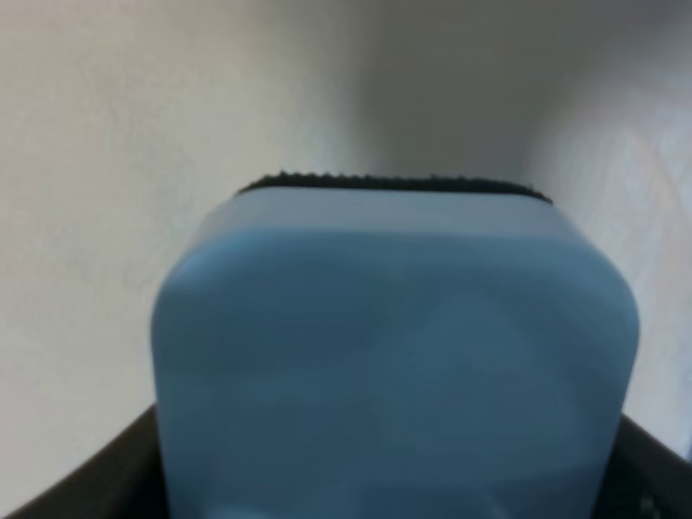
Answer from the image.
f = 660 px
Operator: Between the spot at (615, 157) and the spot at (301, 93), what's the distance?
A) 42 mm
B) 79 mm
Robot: B)
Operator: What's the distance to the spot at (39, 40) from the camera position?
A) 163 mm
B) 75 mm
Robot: A)
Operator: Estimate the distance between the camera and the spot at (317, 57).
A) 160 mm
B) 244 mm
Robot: A)
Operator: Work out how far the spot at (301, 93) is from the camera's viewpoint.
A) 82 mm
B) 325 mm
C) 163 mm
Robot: C)
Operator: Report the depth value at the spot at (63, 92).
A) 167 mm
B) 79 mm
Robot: A)
